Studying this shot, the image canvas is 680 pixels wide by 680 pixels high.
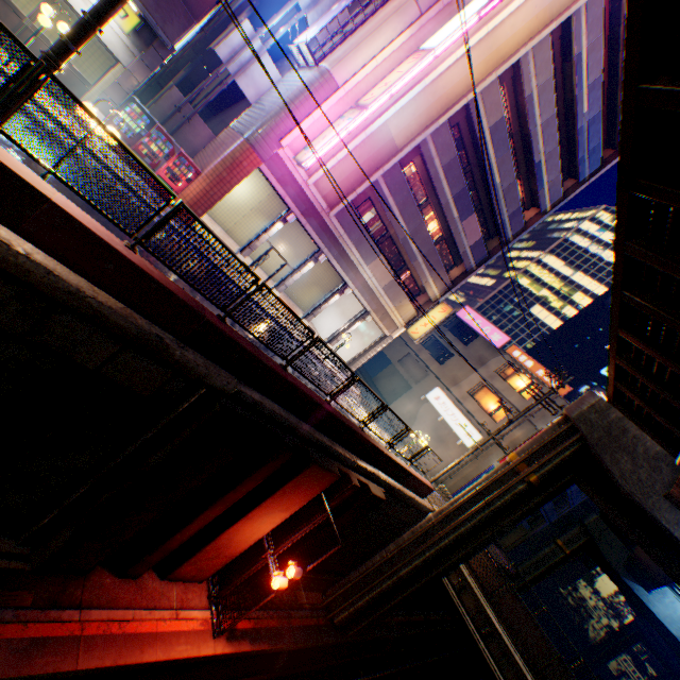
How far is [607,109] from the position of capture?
22.1 metres

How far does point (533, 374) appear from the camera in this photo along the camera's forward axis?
27844mm

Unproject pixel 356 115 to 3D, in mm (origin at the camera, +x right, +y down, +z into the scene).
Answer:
(688, -9387, 14203)

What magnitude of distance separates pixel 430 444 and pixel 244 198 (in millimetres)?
24179

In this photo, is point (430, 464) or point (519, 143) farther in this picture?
point (430, 464)

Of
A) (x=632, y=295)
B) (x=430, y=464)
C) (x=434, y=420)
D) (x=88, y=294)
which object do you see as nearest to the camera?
(x=88, y=294)

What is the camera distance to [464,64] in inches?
635

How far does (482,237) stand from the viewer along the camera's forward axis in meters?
22.7

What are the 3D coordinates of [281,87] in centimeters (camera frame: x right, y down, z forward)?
(-291, -1244, 1677)

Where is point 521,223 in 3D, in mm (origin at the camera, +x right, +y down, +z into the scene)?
(12355, -7934, 23188)

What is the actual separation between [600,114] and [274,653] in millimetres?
32067

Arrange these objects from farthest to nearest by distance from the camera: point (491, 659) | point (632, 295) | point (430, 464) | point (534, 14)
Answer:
1. point (430, 464)
2. point (534, 14)
3. point (491, 659)
4. point (632, 295)

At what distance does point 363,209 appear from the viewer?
2002 centimetres

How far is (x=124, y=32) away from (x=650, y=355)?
19.5 meters

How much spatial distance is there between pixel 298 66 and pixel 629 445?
22.4 m

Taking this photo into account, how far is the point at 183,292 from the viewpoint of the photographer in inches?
272

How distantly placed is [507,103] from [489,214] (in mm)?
6315

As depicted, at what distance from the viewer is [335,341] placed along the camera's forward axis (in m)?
23.2

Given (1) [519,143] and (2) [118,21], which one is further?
(1) [519,143]

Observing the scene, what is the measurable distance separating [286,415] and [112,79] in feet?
44.1

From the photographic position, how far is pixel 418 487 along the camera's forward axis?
16188mm

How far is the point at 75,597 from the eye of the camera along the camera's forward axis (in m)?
8.23

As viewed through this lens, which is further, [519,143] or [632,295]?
[519,143]
